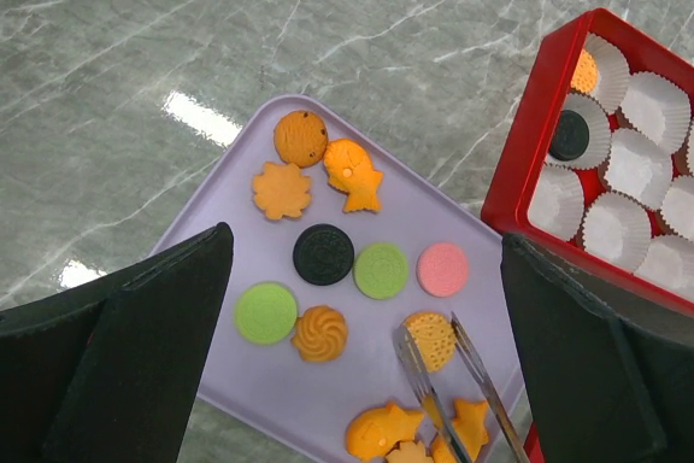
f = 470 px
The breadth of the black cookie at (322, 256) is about 5 cm.
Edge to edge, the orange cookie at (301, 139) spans 4 cm.
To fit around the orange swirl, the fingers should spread 4 cm.
